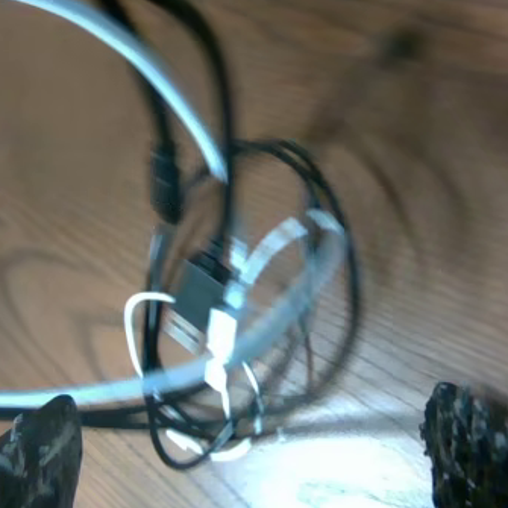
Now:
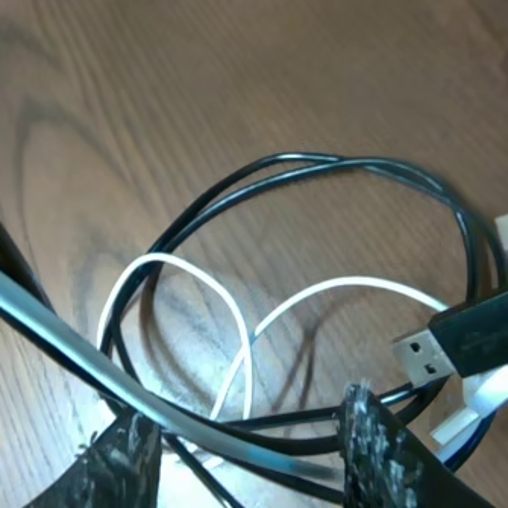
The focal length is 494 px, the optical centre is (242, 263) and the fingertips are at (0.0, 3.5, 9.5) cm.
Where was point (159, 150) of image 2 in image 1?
[90, 233]
